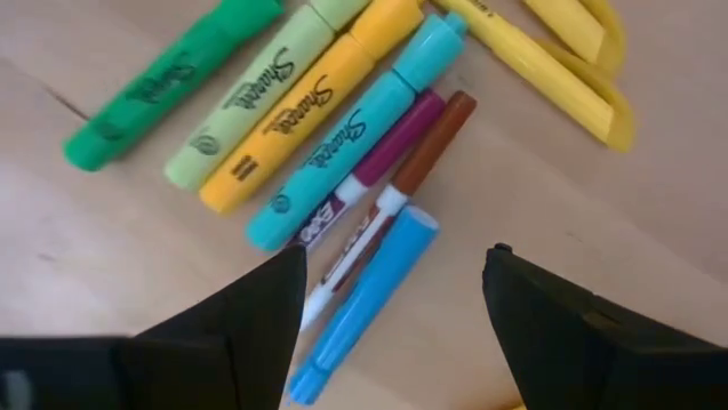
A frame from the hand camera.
1. How far away from the viewer does the markers located at 329,149 sit?
Around 15.3 centimetres.
2. Give the depth of the point at 610,241 relative to the camera.
Estimated at 16.6 centimetres.
3. How much distance separates the camera from the point at 615,34?
Close to 14.0 centimetres.
4. Is the point at 298,47 less than 30 centimetres away from where the picture was taken? True or false?
true
5. What's the distance to the point at 385,286 from the camera position?
I'd say 17.3 centimetres.
